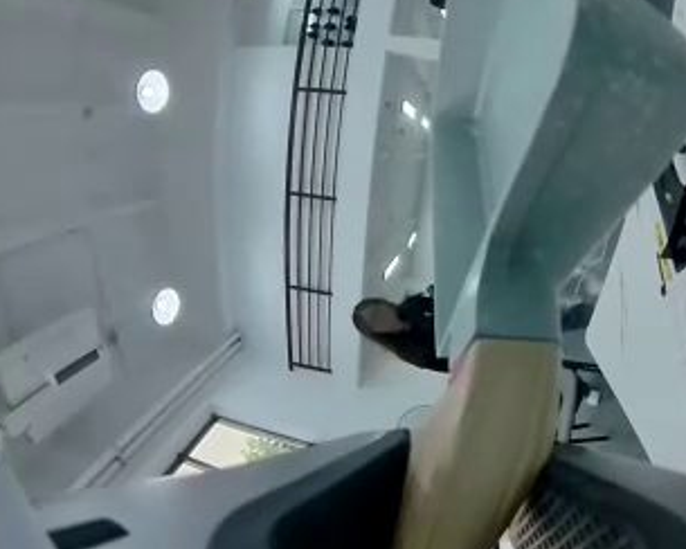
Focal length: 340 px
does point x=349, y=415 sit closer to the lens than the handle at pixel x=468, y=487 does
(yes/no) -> No
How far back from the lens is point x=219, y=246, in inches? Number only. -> 230.8
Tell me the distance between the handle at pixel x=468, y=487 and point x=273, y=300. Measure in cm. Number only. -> 594.3
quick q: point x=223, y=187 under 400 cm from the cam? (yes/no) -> No
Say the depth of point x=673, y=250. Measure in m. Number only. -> 0.231
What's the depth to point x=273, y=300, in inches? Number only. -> 231.5
